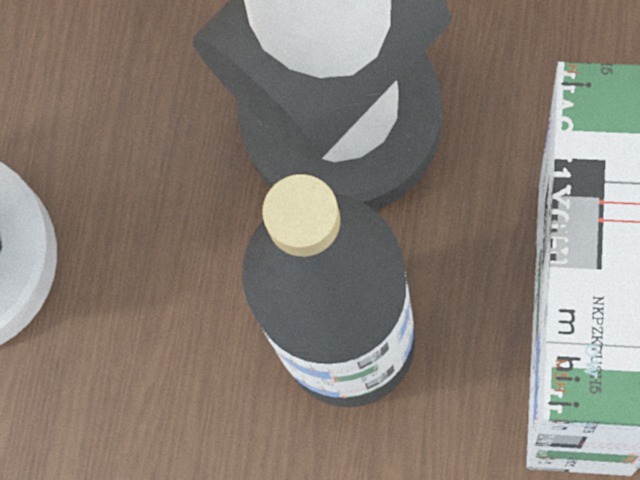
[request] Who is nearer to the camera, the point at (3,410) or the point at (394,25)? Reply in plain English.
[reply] The point at (394,25) is the nearer one.
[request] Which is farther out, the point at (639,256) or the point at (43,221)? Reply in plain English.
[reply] I'd go with the point at (43,221).
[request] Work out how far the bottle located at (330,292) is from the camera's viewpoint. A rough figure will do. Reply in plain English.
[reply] 30 inches.
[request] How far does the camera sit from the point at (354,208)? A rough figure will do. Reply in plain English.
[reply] Roughly 32 inches.
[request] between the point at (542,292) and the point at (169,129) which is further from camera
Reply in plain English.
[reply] The point at (169,129) is further.
